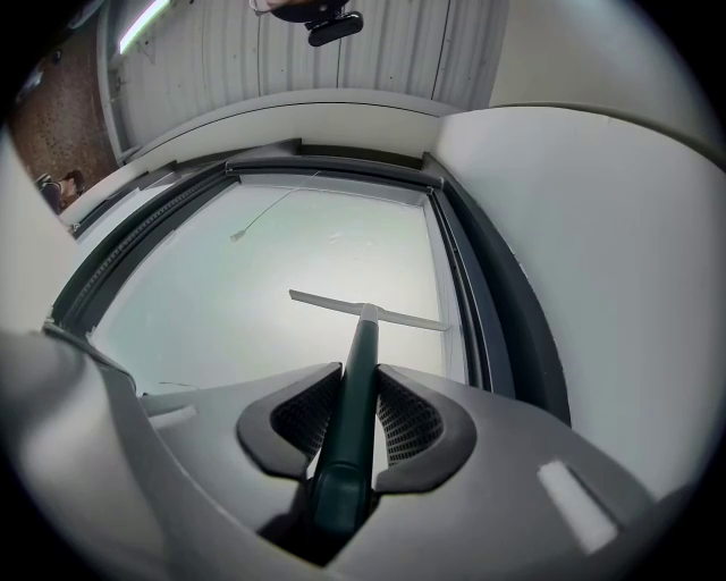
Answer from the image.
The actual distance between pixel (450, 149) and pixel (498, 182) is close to 448 mm.
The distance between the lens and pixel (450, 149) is 542 mm.
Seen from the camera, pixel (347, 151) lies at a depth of 968 mm.
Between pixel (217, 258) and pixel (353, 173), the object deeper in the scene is pixel (353, 173).
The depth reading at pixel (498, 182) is 263 mm.
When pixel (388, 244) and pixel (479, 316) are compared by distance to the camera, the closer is pixel (479, 316).
